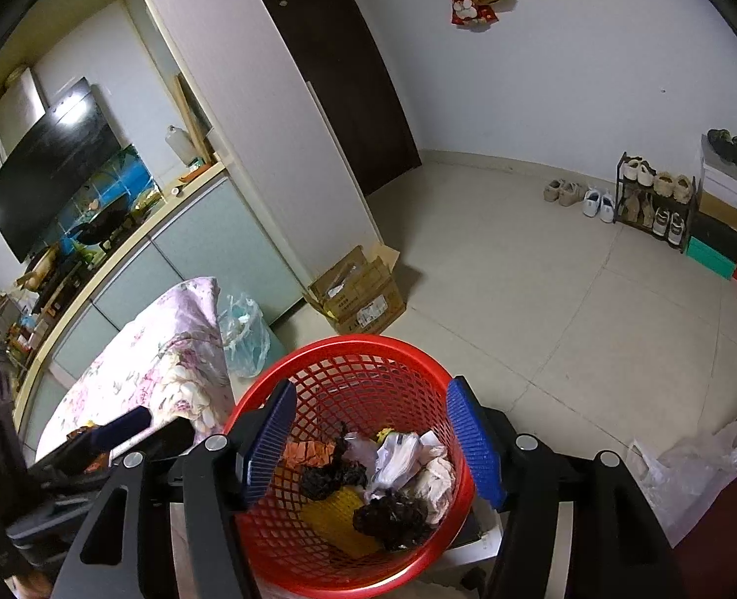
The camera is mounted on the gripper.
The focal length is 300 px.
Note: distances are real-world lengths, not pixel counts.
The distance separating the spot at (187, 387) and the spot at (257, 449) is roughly 27 centimetres.
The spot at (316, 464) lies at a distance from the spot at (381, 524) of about 8 centimetres.
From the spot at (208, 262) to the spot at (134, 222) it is 46 centimetres.
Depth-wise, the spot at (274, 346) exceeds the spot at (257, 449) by 108 centimetres.
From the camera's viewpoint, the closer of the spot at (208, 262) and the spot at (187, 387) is the spot at (187, 387).
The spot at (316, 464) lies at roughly 24 centimetres from the camera.
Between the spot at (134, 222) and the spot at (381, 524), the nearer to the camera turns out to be the spot at (381, 524).
